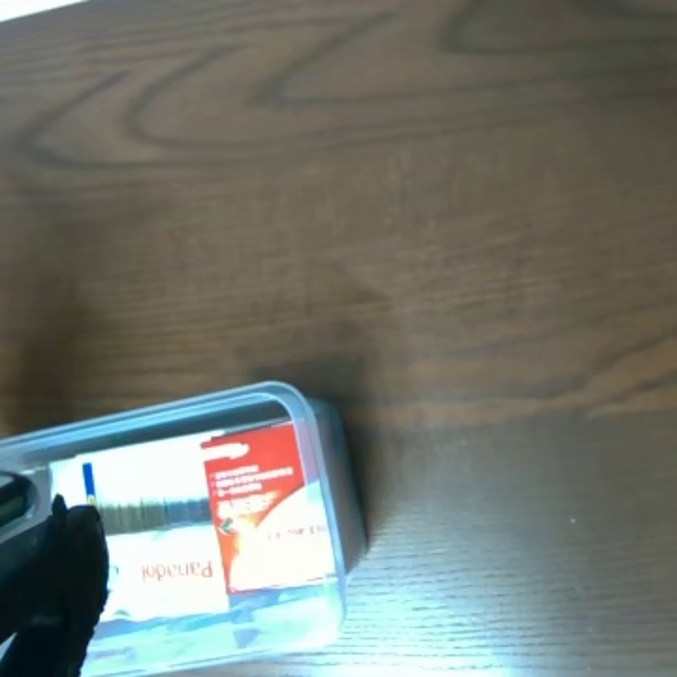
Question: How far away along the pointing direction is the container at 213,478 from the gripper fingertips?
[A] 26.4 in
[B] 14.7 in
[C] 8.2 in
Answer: [C] 8.2 in

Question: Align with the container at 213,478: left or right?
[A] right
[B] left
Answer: [B] left

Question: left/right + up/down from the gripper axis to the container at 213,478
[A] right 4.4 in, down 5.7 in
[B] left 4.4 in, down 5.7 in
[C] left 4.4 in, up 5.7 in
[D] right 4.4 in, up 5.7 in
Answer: [B] left 4.4 in, down 5.7 in

